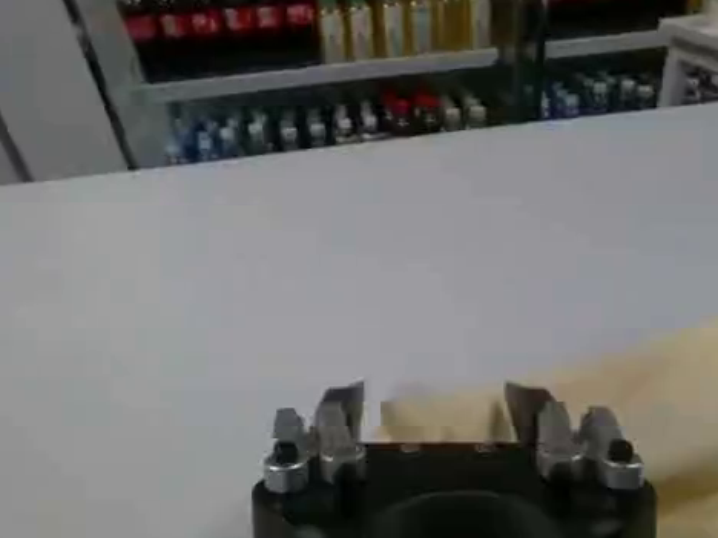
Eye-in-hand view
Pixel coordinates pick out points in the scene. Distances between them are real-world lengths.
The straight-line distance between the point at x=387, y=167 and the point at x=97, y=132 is 171.2 centimeters.
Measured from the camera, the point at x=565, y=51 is 124.3 centimeters away.
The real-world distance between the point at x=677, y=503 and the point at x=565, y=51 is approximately 129.0 centimeters.
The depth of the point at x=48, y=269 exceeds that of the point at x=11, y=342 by 7.4 centimeters.
